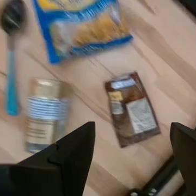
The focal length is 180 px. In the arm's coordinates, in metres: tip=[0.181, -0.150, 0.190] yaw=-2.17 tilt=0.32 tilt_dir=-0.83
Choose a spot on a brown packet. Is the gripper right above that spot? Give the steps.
Brown packet: at (131, 109)
Where the gripper would land: (113, 103)
Gap right in the picture: about 0.032 m
Gap up in the picture: about -0.010 m
Picture right, in the arm's axes = (cos(yaw), sin(yaw)) = (cos(-2.17), sin(-2.17)) = (-0.564, -0.826)
Picture up, in the arm's axes = (-sin(yaw), cos(yaw)) = (0.826, -0.564)
Move = gap right * picture right + gap up * picture up = 0.032 * (-0.564, -0.826) + (-0.010) * (0.826, -0.564) = (-0.026, -0.021) m
Goal = tip + move = (0.181, -0.150) + (-0.026, -0.021) = (0.155, -0.171) m
Length of the move = sqrt((-0.026)^2 + (-0.021)^2) = 0.033 m
Lined up (within 0.02 m)? 0.033 >= 0.02, so no
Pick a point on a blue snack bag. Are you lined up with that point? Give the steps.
Blue snack bag: at (80, 24)
Where the gripper would land: (113, 103)
Gap right in the picture: about -0.052 m
Gap up in the picture: about 0.122 m
Picture right, in the arm's axes = (cos(yaw), sin(yaw)) = (cos(-2.17), sin(-2.17)) = (-0.564, -0.826)
Picture up, in the arm's axes = (-sin(yaw), cos(yaw)) = (0.826, -0.564)
Move = gap right * picture right + gap up * picture up = -0.052 * (-0.564, -0.826) + 0.122 * (0.826, -0.564) = (0.130, -0.026) m
Goal = tip + move = (0.181, -0.150) + (0.130, -0.026) = (0.311, -0.176) m
Length of the move = sqrt(0.130^2 + (-0.026)^2) = 0.133 m
Lined up (within 0.02 m)? 0.133 >= 0.02, so no
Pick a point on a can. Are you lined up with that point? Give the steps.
Can: at (42, 114)
Where the gripper would land: (113, 103)
Gap right in the picture: about -0.106 m
Gap up in the picture: about -0.011 m
Picture right, in the arm's axes = (cos(yaw), sin(yaw)) = (cos(-2.17), sin(-2.17)) = (-0.564, -0.826)
Picture up, in the arm's axes = (-sin(yaw), cos(yaw)) = (0.826, -0.564)
Move = gap right * picture right + gap up * picture up = -0.106 * (-0.564, -0.826) + (-0.011) * (0.826, -0.564) = (0.051, 0.094) m
Goal = tip + move = (0.181, -0.150) + (0.051, 0.094) = (0.232, -0.056) m
Length of the move = sqrt(0.051^2 + 0.094^2) = 0.107 m
Lined up (within 0.02 m)? 0.107 >= 0.02, so no
